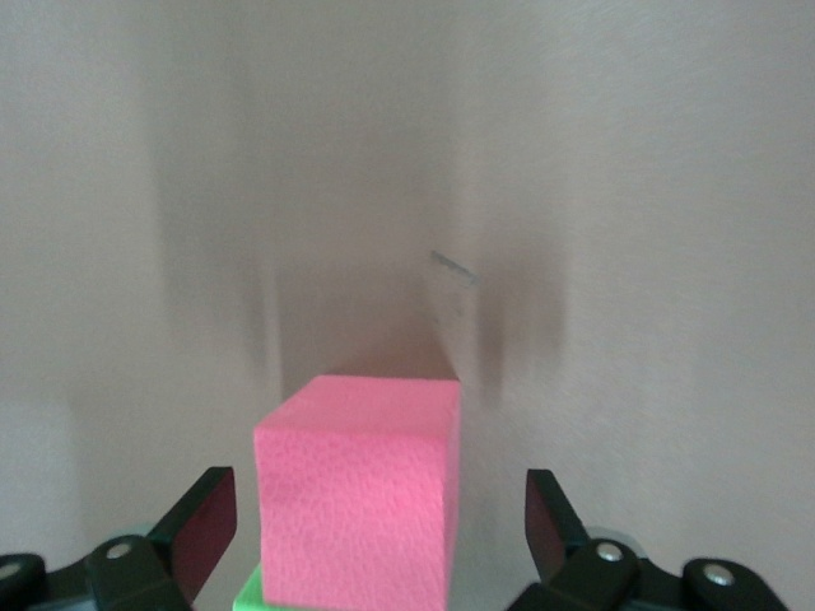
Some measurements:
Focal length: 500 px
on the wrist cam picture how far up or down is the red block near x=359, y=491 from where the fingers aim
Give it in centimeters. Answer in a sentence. Move 1.4 cm up.
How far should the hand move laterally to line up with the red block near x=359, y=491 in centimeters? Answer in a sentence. It comes to 0.4 cm to the left.
